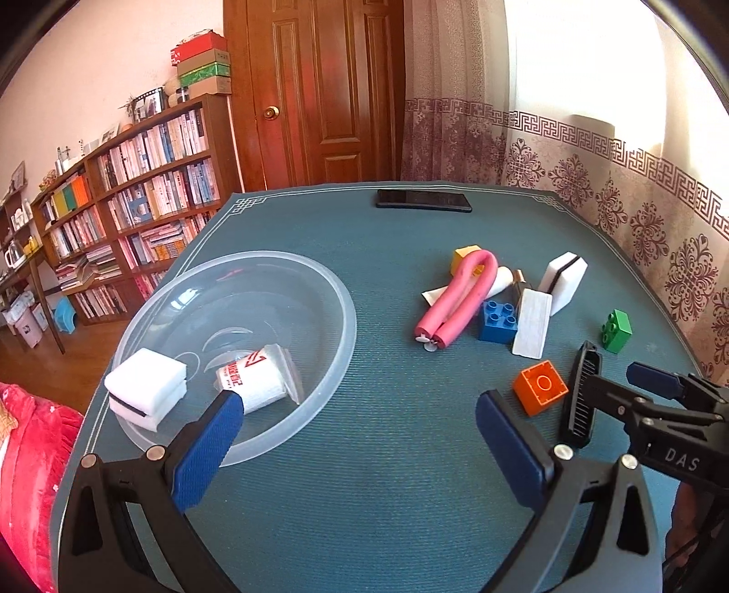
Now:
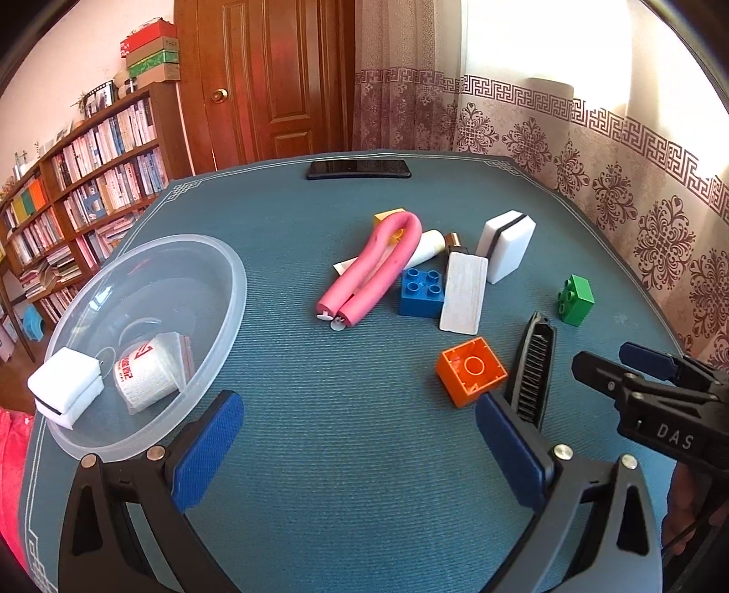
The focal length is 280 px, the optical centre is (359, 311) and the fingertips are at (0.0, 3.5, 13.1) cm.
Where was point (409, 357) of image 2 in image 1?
[490, 375]
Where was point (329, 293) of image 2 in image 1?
[425, 319]
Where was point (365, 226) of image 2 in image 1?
[440, 258]
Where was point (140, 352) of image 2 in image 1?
[250, 361]
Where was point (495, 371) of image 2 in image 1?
[559, 387]
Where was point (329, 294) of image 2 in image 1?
[425, 320]
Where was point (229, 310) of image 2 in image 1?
[344, 330]
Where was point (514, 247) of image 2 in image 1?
[570, 286]
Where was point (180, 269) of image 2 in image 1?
[269, 283]
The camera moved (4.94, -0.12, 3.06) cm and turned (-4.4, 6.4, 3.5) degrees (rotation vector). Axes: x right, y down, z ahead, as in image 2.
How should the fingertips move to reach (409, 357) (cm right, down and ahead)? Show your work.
In image 1: (490, 375)
Lens distortion: too large to triangulate
Depth by eye ≈ 18.3 cm
Right of the camera = (x − centre x) × depth / focal length = (409 − 359) × 18.3 / 280 = 3.3 cm
Down from the camera = (y − centre y) × depth / focal length = (357 − 311) × 18.3 / 280 = 3.0 cm
From the fingertips = (right, down, depth) − fingertips = (3.3, 3.0, 18.3) − (0.0, 3.5, 13.1) = (3.3, -0.5, 5.2) cm
Would the fingertips close on that exact spot? no
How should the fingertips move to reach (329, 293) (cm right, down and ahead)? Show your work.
In image 1: (425, 319)
Lens distortion: small
With the camera's turn undone = (425, 319) rotated by (4.4, -6.4, -3.5) degrees = (392, 295)
Shift in x = 392 − 329 = 63 px
Pixels from centre = 392 − 359 = 33 px
Depth = (focal length × move right − pixels from centre × move ahead) / shift = (280 × 4.94 − 33 × 3.06) / 63 = (1383.2 − 100.98) / 63 = 1282.22 / 63 = 20.4 cm
Right of the camera = (x − centre x) × depth / focal length = (329 − 359) × 20.4 / 280 = -2.2 cm
Down from the camera = (y − centre y) × depth / focal length = (293 − 311) × 20.4 / 280 = -1.3 cm
From the fingertips = (right, down, depth) − fingertips = (-2.2, -1.3, 20.4) − (0.0, 3.5, 13.1) = (-2.2, -4.8, 7.3) cm
Would the fingertips close on that exact spot? no
